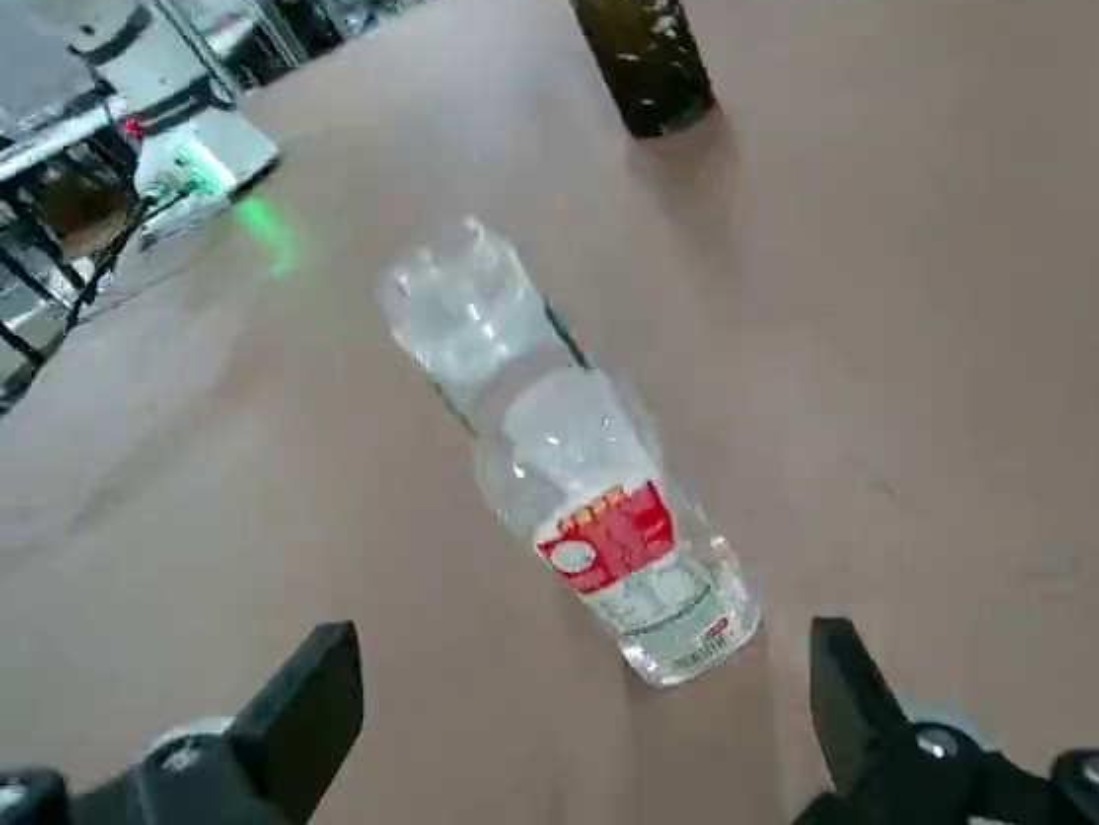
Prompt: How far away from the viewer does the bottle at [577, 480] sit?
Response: 8.5 inches

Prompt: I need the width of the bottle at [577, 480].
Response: 2.1 inches

